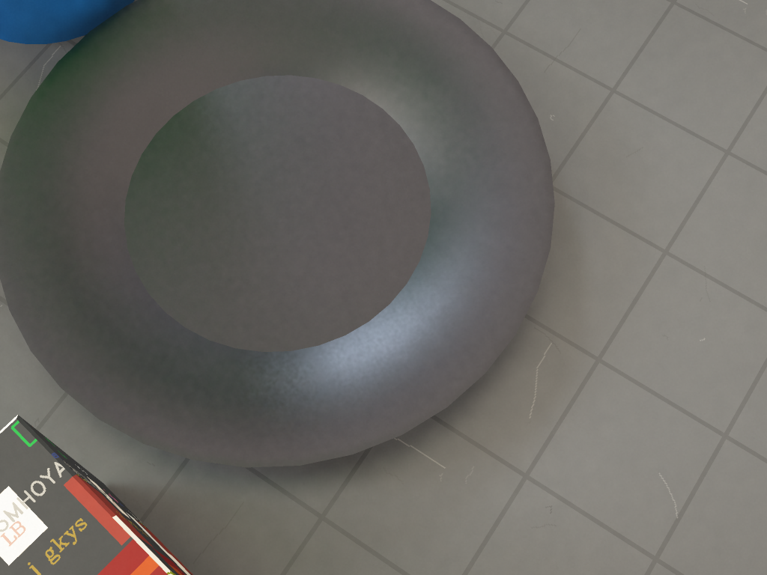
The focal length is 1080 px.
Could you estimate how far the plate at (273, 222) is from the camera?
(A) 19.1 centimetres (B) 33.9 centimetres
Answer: B
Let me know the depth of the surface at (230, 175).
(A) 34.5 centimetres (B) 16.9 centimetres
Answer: A
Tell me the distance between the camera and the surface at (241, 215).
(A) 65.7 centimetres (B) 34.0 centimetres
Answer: B
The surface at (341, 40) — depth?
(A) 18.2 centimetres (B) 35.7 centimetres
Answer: B
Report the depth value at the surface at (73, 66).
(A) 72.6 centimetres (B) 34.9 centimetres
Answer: B
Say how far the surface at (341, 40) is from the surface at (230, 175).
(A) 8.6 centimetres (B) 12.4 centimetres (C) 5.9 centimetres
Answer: C
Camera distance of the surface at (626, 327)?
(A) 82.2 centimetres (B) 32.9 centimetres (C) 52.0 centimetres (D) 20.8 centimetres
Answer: B
